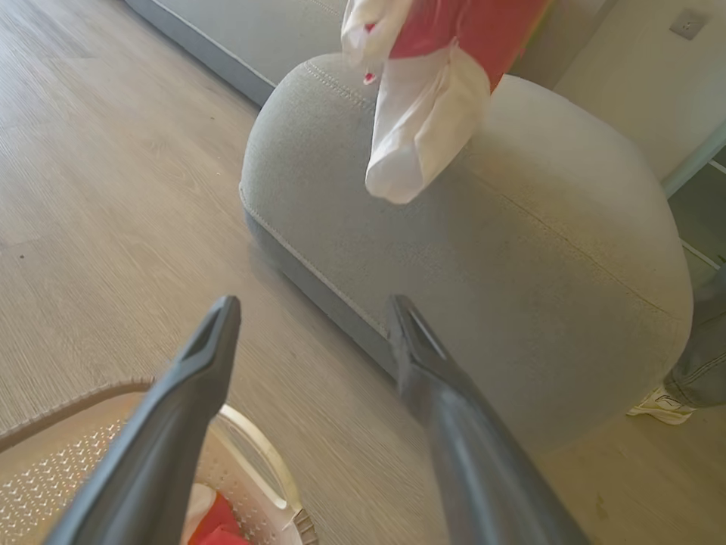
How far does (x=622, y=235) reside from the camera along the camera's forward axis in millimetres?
385

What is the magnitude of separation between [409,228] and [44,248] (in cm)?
51.1

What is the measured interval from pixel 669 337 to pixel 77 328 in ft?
2.125

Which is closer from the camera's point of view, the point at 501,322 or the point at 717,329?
the point at 501,322

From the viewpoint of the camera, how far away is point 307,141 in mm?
446

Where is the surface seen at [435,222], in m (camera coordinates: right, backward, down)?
(0.076, -0.408, -0.054)

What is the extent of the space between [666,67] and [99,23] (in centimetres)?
206.5

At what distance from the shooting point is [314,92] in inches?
17.08

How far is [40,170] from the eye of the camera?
0.560 m

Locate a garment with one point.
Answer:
(424,113)

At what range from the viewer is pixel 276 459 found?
0.274m

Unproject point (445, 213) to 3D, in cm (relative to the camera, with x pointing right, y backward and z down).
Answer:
(8.6, -40.1, -6.3)

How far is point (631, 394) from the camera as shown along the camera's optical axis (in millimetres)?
392

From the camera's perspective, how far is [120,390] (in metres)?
0.273

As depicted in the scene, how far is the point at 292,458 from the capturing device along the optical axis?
447mm

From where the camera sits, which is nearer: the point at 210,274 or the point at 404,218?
the point at 404,218

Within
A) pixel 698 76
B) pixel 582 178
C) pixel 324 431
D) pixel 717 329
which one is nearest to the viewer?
pixel 582 178

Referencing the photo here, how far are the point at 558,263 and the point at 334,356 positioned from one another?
0.342m
